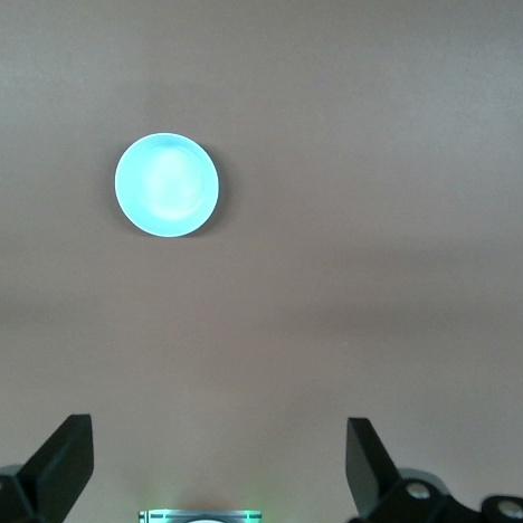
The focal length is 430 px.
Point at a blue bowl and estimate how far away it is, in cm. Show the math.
Location: (167, 184)
Opposite edges: (115, 185), (219, 185)
Apparent span = 219 − 115 = 104 px
True span ≈ 12.3 cm
Depth = focal length × true span / apparent span = 430 × 12.3 / 104 = 50.9 cm
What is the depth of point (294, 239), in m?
0.57
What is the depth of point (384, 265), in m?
0.58
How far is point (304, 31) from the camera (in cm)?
50.6
